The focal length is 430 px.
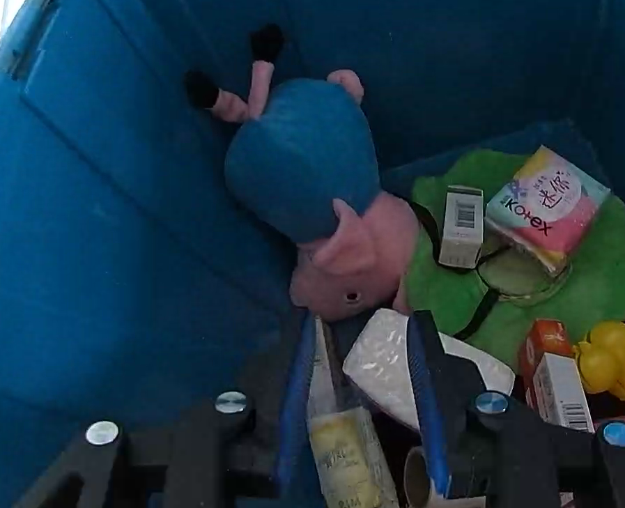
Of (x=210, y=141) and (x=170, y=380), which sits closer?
(x=170, y=380)

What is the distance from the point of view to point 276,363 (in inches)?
3.73

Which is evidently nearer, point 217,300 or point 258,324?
point 217,300

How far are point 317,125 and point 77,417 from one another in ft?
0.657

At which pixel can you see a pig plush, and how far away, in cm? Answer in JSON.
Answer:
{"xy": [310, 174], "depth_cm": 24.7}

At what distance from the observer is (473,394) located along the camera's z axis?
0.263ft

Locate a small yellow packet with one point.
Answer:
[352,453]

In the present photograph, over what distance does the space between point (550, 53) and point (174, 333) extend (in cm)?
32.3

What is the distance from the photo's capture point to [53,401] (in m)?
0.109

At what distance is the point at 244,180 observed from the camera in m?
0.257

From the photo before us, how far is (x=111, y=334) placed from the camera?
14.5 cm

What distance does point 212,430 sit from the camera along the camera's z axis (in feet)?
0.232

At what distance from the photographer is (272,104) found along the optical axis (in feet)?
0.812

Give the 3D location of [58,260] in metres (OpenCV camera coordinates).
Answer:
(-0.087, 0.004, 0.129)

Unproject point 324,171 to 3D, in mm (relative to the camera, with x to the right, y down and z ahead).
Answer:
(7, -48, 248)

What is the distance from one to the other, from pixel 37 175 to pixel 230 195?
15.2cm

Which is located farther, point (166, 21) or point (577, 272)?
point (577, 272)

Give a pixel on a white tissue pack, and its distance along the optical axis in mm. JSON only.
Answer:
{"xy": [394, 355], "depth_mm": 217}

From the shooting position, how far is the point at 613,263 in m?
0.270

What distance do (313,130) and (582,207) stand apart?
19.6 cm
